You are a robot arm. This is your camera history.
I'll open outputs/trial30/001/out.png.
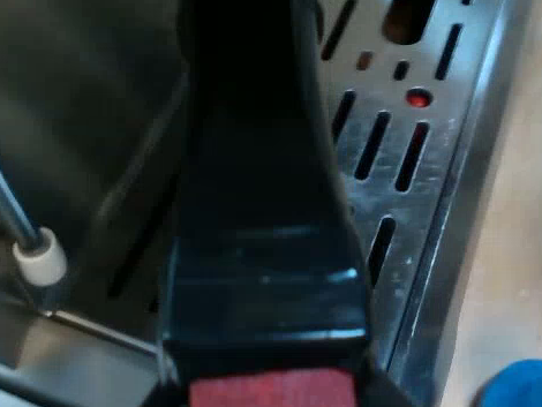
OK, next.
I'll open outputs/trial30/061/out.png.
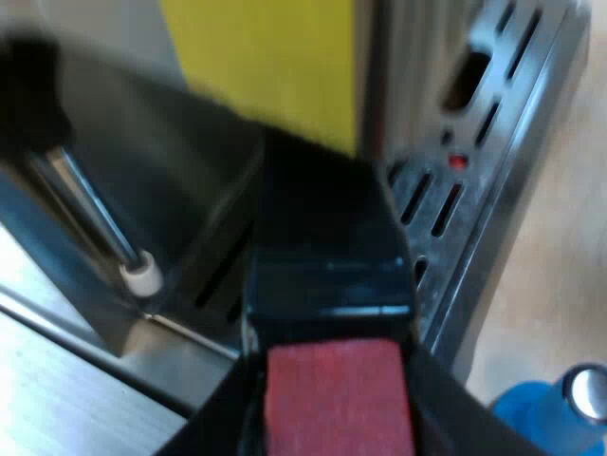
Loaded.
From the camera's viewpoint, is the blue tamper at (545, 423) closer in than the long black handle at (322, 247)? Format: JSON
{"estimate": false}
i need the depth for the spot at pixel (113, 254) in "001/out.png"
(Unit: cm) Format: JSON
{"estimate_cm": 25.1}
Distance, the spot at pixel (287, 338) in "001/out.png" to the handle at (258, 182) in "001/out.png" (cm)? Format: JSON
{"estimate_cm": 2.5}
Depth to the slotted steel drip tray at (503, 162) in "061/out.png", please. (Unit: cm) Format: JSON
{"estimate_cm": 29.4}
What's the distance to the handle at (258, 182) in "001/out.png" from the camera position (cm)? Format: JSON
{"estimate_cm": 10.0}
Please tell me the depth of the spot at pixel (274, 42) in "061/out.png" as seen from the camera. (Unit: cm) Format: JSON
{"estimate_cm": 6.8}
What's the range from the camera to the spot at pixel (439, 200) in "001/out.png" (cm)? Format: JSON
{"estimate_cm": 26.6}
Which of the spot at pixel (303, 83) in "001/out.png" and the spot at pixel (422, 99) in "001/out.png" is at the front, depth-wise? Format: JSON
{"estimate": "spot at pixel (303, 83) in \"001/out.png\""}
